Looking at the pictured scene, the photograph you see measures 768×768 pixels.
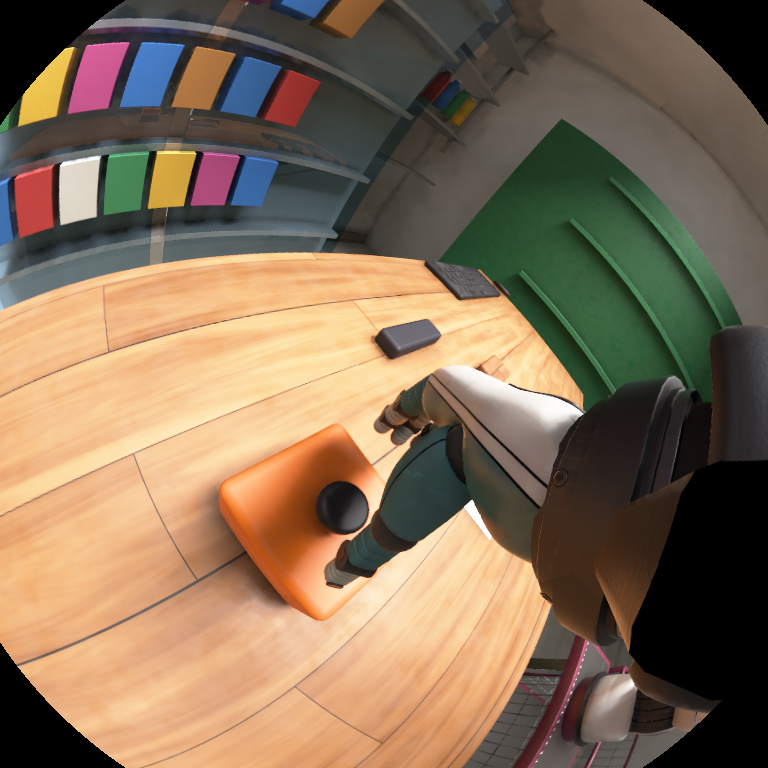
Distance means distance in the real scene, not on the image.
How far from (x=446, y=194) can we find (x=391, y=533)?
275.9 cm

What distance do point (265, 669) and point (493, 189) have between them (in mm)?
2768

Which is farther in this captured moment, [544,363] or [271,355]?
[544,363]

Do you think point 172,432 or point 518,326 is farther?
point 518,326

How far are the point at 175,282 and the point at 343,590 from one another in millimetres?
461

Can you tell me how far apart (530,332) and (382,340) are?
3.463ft

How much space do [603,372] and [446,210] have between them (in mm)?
1910

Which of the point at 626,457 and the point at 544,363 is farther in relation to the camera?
the point at 544,363

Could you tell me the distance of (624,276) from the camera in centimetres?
100.5

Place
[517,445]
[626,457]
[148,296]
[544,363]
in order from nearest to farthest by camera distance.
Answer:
[626,457] < [517,445] < [148,296] < [544,363]

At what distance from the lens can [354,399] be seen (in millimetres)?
400

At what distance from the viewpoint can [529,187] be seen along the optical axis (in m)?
1.175

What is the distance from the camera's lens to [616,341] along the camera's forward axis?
115.9cm

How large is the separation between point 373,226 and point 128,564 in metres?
3.179

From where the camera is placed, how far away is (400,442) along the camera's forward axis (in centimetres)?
21.6

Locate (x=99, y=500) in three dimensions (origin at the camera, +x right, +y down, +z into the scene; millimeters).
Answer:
(-270, 111, 148)

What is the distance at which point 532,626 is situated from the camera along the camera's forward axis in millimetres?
300

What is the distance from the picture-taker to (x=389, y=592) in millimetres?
256

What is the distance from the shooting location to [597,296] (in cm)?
116.3

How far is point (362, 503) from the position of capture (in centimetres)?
18.8

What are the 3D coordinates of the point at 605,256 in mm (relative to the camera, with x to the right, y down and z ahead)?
(1172, -675, 1039)

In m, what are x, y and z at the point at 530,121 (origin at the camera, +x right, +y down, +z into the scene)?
(1.235, -2.212, 1.363)

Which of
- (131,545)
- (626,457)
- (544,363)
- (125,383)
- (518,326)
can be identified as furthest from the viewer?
(518,326)
